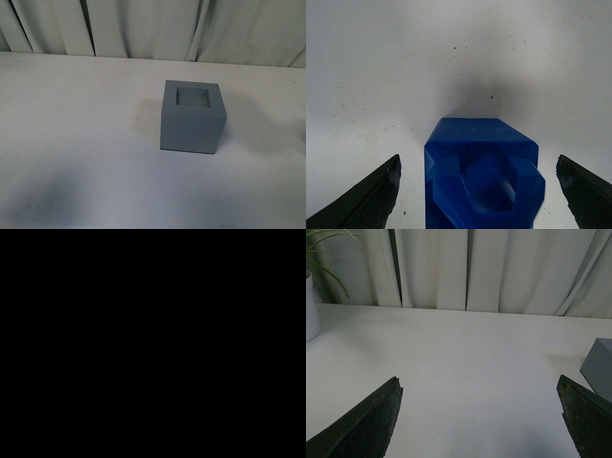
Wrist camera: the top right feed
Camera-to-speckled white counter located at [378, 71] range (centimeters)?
about 13.7 centimetres
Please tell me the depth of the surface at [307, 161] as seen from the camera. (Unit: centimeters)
about 14.4 centimetres
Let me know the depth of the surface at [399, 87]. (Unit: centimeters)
about 13.9 centimetres
